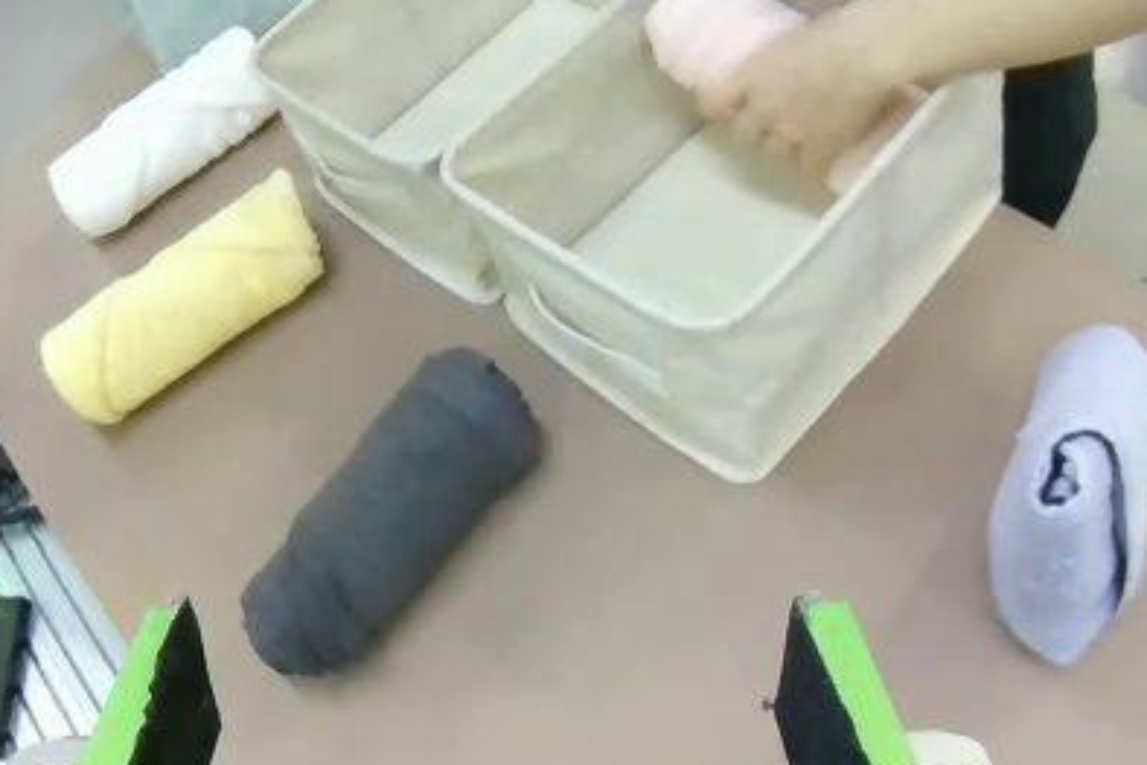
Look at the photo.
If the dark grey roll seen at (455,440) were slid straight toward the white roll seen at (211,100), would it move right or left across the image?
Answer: Left
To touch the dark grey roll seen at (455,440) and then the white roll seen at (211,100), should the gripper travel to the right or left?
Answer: Left
